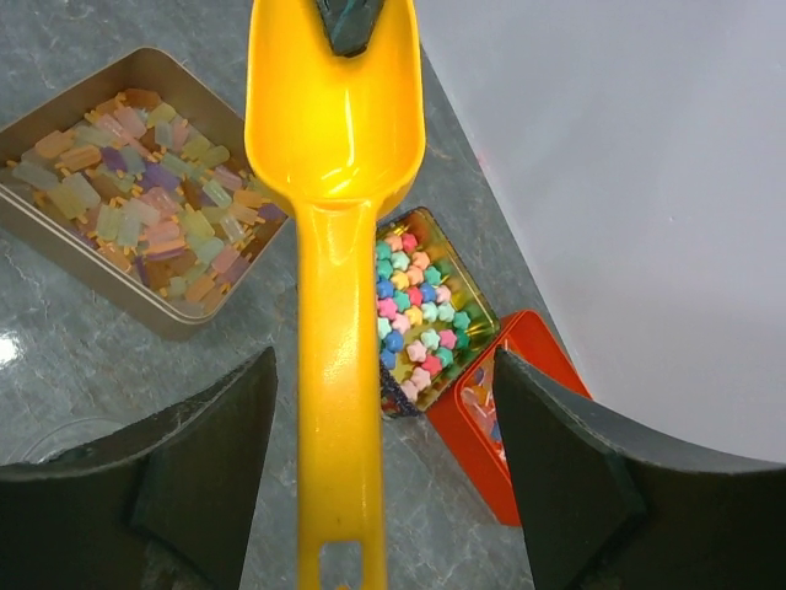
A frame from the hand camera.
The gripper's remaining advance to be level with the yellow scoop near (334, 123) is 80 millimetres.
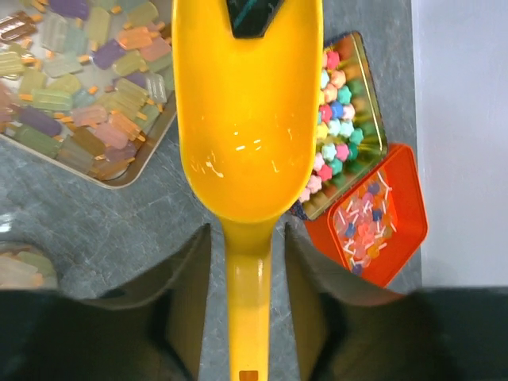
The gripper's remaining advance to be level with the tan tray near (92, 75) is 167 millimetres.
